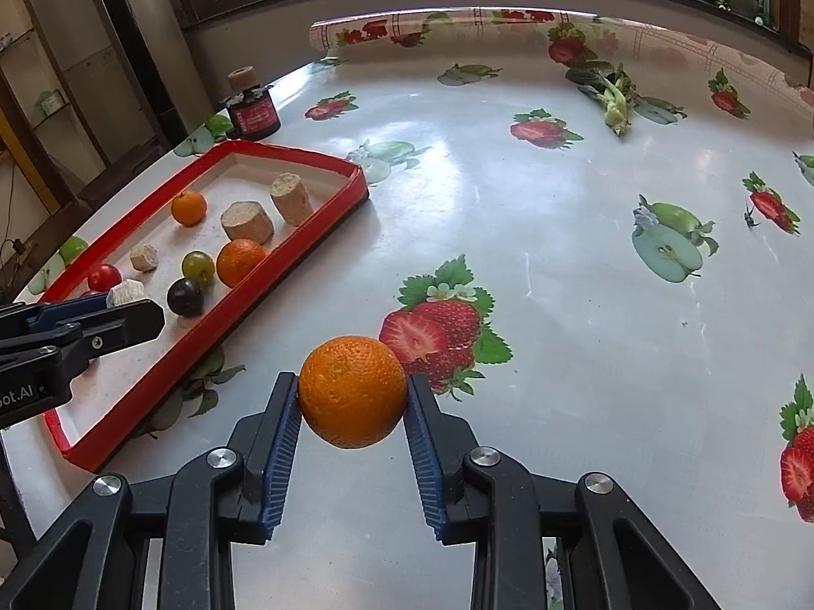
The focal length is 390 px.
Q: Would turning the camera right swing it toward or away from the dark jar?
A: Away from
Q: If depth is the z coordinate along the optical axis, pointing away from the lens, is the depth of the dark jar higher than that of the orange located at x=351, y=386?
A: Yes
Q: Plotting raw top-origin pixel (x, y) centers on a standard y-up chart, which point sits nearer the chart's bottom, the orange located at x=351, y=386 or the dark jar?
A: The dark jar
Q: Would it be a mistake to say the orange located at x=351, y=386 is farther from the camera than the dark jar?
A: Yes
